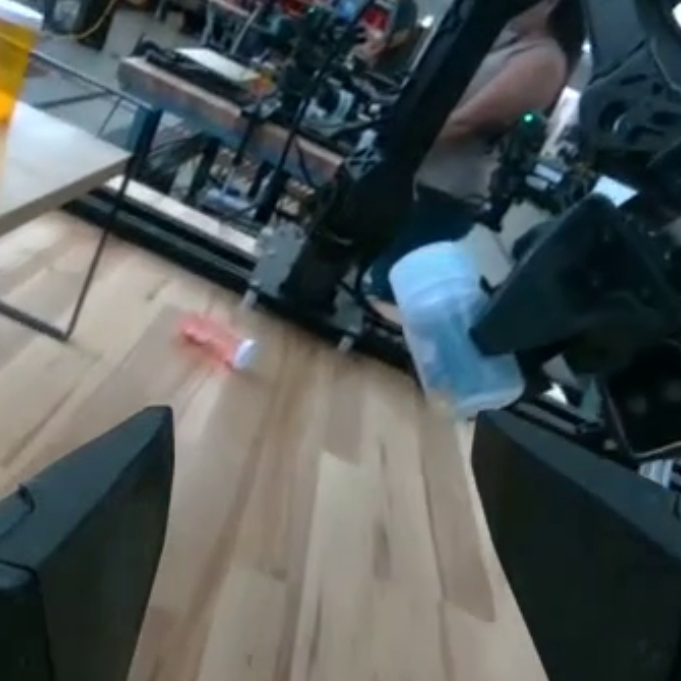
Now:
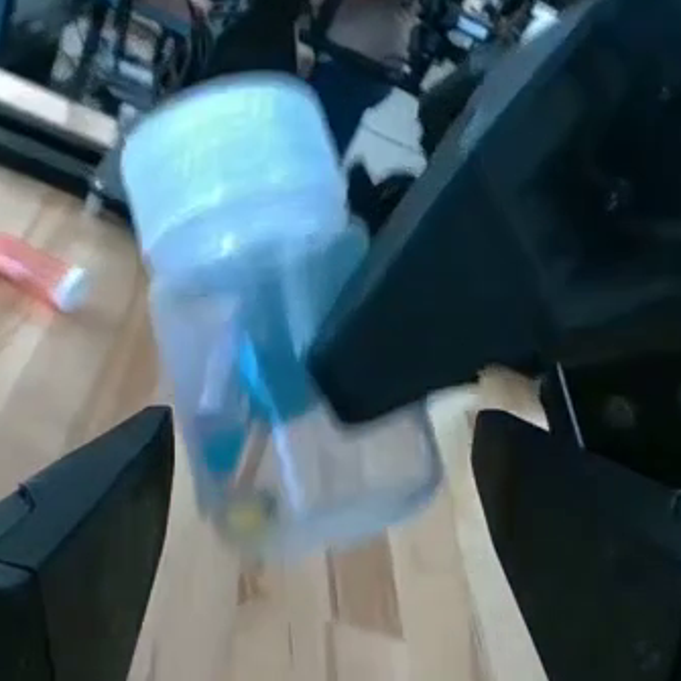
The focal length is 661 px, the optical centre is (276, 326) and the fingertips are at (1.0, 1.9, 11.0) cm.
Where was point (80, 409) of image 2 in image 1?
[255, 434]
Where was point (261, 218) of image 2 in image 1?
[452, 288]
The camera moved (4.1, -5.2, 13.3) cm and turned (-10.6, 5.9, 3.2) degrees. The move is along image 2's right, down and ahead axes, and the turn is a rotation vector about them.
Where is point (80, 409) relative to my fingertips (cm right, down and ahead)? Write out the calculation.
Same point in image 1: (255, 434)
Lens distortion: small
Without the rotation = (255, 434) rotated by (10.6, -5.9, -3.2) degrees = (190, 314)
Disparity in x = 190 - 80 = 110 px
Pixels from centre = 190 - 276 = -86 px
Depth = (focal length * move right - pixels from centre * move ahead) / disparity = (661 * 4.1 - (-86) * 13.3) / 110 = (2710.1 - (-1143.8)) / 110 = 3853.9 / 110 = 35.0 cm
Right of the camera = (x - centre x) * depth / focal length = (80 - 276) * 35.0 / 661 = -10.4 cm
Down from the camera = (y - centre y) * depth / focal length = (409 - 326) * 35.0 / 661 = 4.4 cm
From the fingertips = (right, down, depth) - fingertips = (-10.4, 4.4, 35.0) - (1.0, 1.9, 11.0) = (-11.4, 2.5, 24.0) cm
Between the fingers? no
